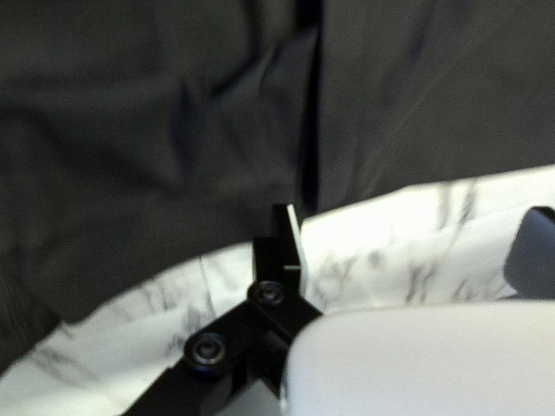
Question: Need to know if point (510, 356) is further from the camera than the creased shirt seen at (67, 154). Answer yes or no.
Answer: No

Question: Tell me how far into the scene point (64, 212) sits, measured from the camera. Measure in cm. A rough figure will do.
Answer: 19 cm

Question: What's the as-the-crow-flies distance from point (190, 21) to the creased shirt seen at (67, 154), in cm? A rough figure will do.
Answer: 8 cm

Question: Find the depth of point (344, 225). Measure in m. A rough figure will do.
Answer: 0.30 m

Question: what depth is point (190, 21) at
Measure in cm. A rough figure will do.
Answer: 16 cm

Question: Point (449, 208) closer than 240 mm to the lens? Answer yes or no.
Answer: No

